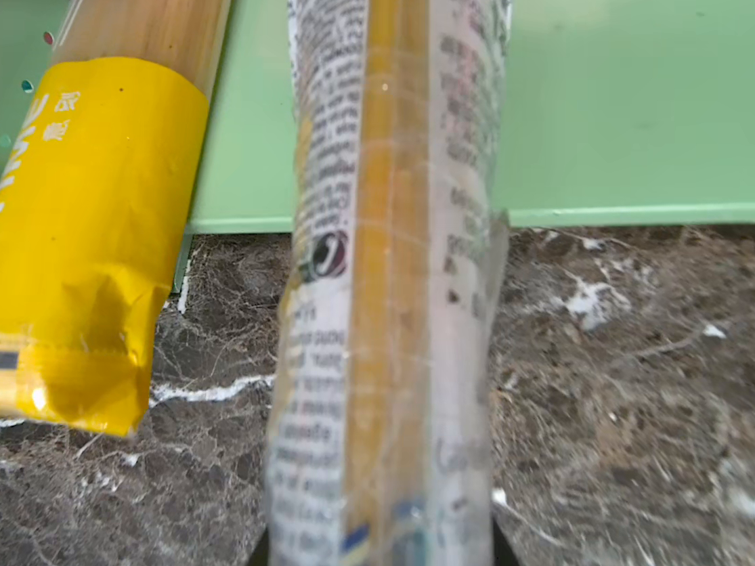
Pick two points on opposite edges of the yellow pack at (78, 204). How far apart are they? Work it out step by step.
Physical size: about 12.5 cm
Endpoints: (33, 418), (110, 57)
Size in the image = sqrt((110 - 33)^2 + (418 - 57)^2) = 369 px
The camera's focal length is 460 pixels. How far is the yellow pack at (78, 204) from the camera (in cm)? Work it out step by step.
Depth = focal length * physical size / size in the image = 460 * 12.5 / 369 = 15.6 cm
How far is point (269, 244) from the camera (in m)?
0.324
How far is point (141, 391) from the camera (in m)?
0.149
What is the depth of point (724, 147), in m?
0.151
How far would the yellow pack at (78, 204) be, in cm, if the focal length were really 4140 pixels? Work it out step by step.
Depth = focal length * physical size / size in the image = 4140 * 12.5 / 369 = 140.2 cm
